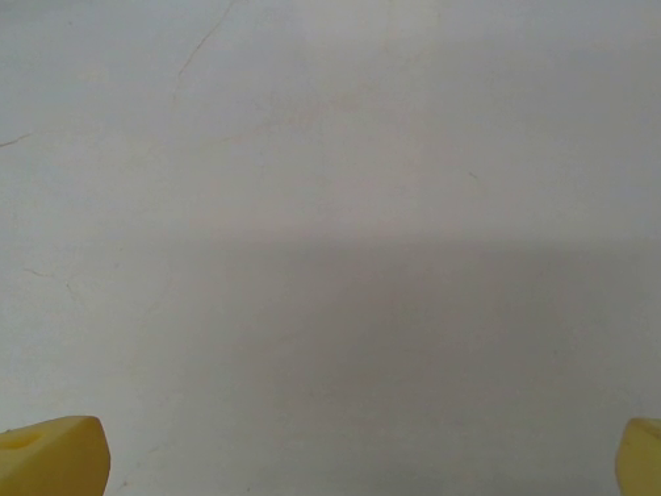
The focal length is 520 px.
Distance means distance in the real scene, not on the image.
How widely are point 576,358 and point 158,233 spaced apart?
0.153 m

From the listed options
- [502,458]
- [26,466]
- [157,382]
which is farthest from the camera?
[157,382]

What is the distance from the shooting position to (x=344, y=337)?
0.170 metres

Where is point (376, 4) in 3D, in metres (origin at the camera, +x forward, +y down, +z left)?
(0.241, -0.113, -0.022)

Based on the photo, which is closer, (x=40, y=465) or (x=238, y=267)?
(x=40, y=465)

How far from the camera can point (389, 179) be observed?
196mm

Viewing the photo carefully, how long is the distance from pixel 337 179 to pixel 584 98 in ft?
0.348

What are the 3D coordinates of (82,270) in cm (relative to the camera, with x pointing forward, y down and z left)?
(19.3, 0.8, 9.1)

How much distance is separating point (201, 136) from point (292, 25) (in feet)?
0.232

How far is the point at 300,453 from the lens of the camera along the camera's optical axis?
156mm

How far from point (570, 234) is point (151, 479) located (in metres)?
0.160

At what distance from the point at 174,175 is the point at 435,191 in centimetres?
10.2

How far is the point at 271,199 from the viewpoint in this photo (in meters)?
0.198

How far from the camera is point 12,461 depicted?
0.076 m

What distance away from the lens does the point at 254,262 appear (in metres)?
0.186

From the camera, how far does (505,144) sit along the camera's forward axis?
198 millimetres

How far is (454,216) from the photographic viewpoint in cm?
18.6

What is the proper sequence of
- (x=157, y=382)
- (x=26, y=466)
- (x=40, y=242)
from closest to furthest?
1. (x=26, y=466)
2. (x=157, y=382)
3. (x=40, y=242)

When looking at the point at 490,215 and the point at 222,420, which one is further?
the point at 490,215

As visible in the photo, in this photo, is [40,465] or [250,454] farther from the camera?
[250,454]

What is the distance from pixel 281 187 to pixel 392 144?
0.153ft

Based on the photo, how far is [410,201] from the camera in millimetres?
191

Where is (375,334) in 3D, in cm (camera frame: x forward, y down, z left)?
(17.0, 2.9, -1.5)
